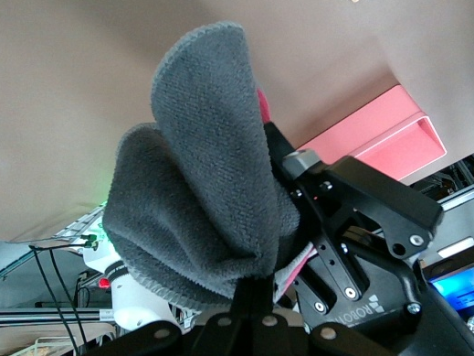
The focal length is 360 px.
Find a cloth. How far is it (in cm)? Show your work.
Pixel: (200, 217)
Opposite edges: (157, 70), (226, 304)
Span in the image = sqrt((226 - 157)**2 + (304 - 70)**2) = 244 px
Actual span ~ 11.2 cm
Depth = focal length * actual span / span in the image = 360 * 11.2 / 244 = 16.5 cm
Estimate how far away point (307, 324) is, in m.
0.23
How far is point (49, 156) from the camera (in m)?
0.63
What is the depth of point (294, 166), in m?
0.20
